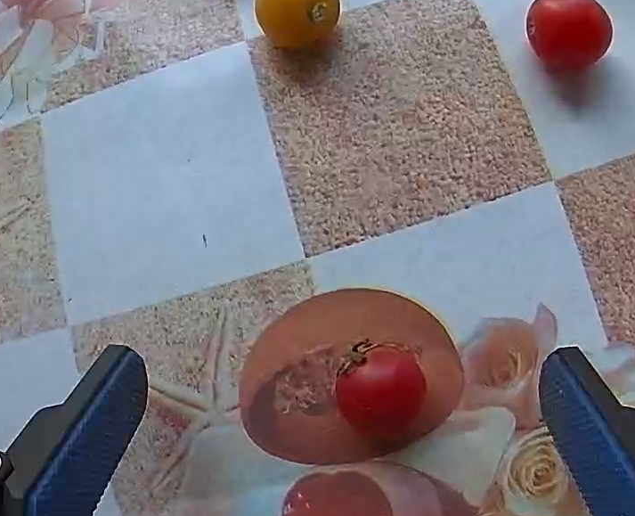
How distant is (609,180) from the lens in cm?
13.0

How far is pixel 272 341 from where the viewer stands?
0.131 m

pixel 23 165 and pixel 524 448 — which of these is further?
pixel 23 165

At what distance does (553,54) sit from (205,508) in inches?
5.72

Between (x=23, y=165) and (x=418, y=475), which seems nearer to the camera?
(x=418, y=475)

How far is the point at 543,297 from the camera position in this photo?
127mm

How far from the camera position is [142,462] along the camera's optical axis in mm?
129

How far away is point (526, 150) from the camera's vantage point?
13.3 cm

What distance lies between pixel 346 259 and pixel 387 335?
21 mm

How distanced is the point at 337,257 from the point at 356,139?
0.030m

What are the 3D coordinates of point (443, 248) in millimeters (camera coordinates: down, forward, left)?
(-2, 131, -31)

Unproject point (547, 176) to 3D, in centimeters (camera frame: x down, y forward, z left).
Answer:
(-2.0, 13.1, -5.9)

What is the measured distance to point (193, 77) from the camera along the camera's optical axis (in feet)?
0.471

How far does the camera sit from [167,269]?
0.447ft

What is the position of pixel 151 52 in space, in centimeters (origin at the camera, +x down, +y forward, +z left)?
(-5.8, 14.6, 4.9)

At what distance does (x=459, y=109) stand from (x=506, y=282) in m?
0.046

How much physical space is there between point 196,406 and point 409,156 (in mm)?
82

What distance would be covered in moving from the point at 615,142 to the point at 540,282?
45mm

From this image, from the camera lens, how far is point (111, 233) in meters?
0.139

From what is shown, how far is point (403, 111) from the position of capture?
0.449 ft
